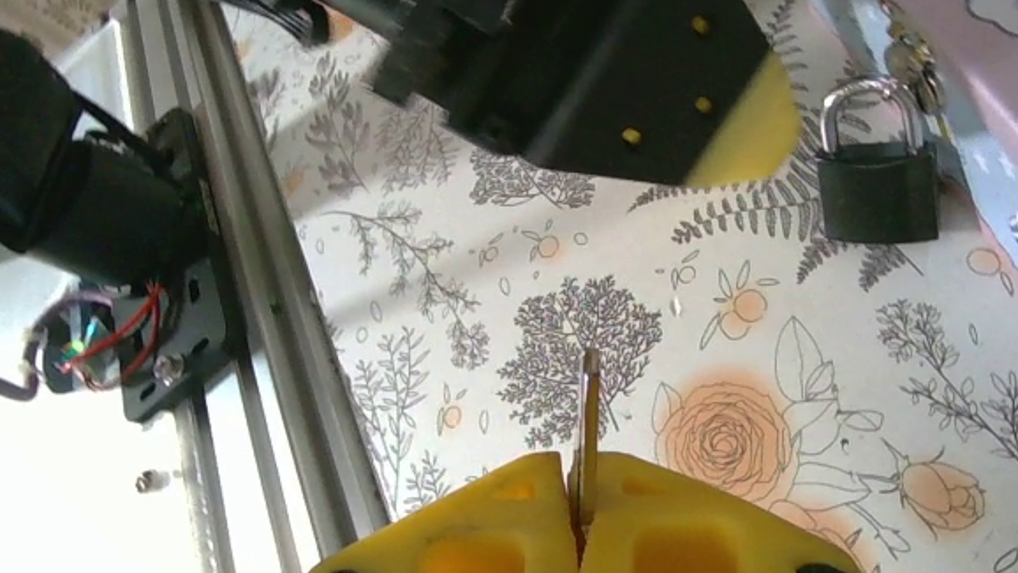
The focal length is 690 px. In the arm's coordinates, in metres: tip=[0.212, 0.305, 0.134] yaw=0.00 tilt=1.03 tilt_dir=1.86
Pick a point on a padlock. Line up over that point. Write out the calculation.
Padlock: at (877, 189)
Where the gripper would land: (768, 553)
Offset right in the picture: about 0.051 m
Offset up in the picture: about 0.088 m
Picture right, in the arm's axes = (cos(yaw), sin(yaw)) = (cos(0.00), sin(0.00)) = (1.000, 0.000)
Picture up, in the arm's axes = (-sin(yaw), cos(yaw)) = (0.000, 1.000)
Move = offset right * picture right + offset up * picture up = 0.051 * (1.000, 0.000) + 0.088 * (0.000, 1.000) = (0.051, 0.088) m
Goal = tip + move = (0.212, 0.305) + (0.051, 0.088) = (0.263, 0.393) m
Length of the move = sqrt(0.051^2 + 0.088^2) = 0.102 m
Lined up already (within 0.02 m)? 0.102 >= 0.02, so no
